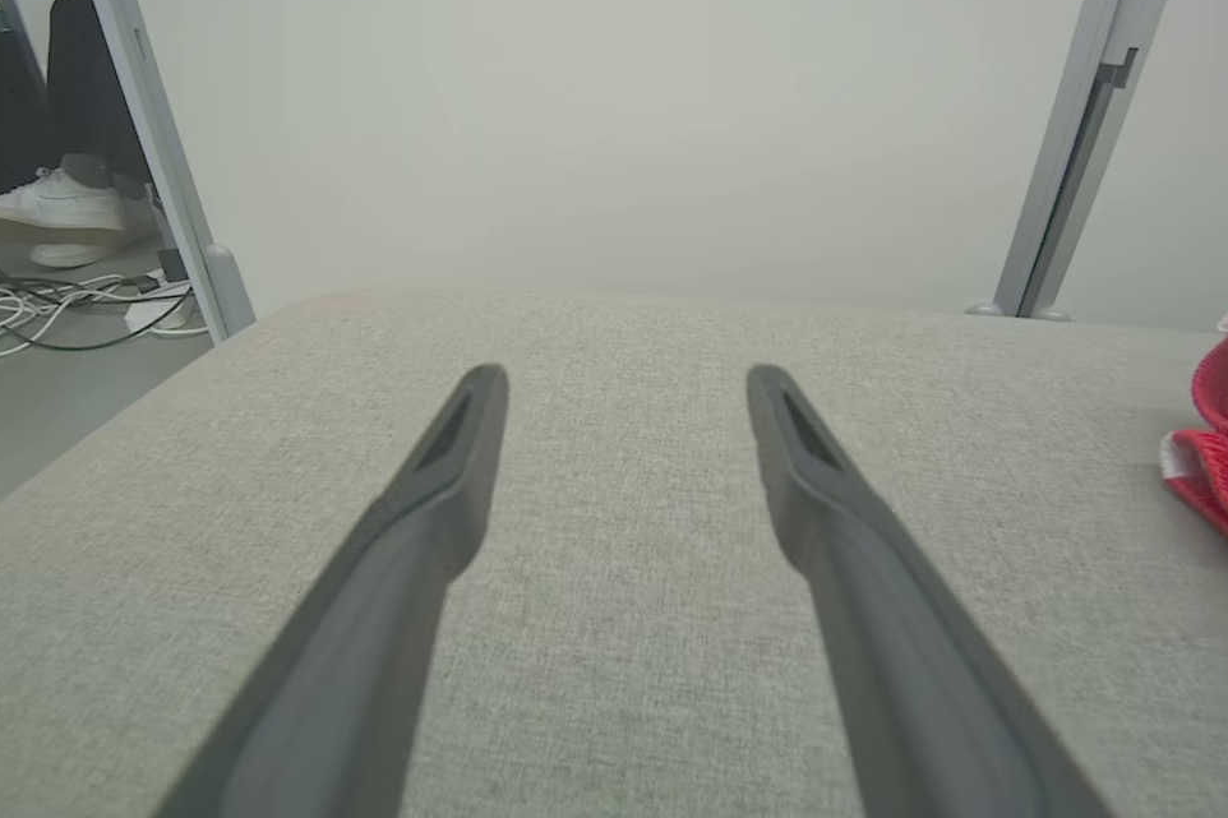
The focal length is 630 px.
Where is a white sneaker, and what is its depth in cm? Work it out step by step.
Pixel: (54, 209)
Edge pixels: (38, 175), (38, 243)
Size in pixels = 243 − 175 = 68 px
Physical size ≈ 15.7 cm
Distance = focal length × physical size / size in pixels = 630 × 15.7 / 68 = 145.5 cm
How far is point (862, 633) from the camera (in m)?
0.065
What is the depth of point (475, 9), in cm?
64.3
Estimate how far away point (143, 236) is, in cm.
150.8
